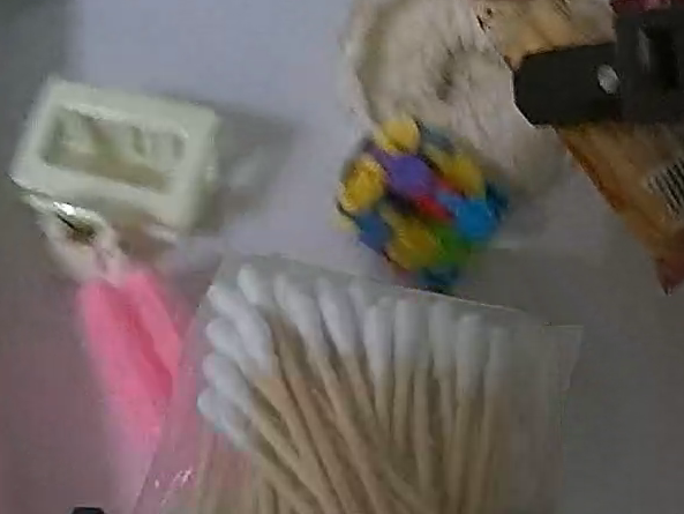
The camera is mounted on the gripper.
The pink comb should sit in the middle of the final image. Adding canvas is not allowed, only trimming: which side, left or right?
right
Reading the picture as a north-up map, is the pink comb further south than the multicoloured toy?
yes
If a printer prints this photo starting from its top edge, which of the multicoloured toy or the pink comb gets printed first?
the multicoloured toy
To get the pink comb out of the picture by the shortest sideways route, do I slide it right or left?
left
